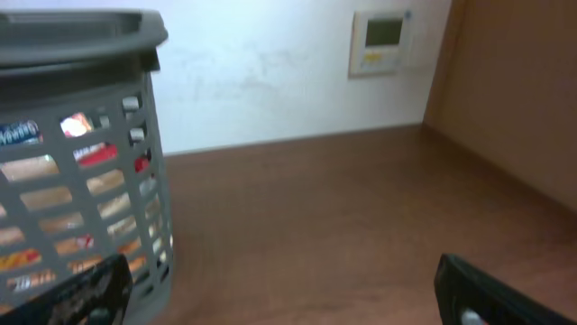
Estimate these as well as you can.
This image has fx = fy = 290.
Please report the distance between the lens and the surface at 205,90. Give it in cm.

57.3 centimeters

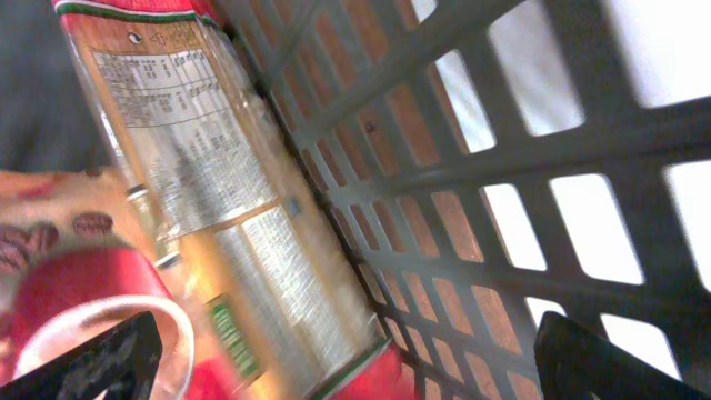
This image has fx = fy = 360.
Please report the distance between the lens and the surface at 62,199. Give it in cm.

13.8 centimeters

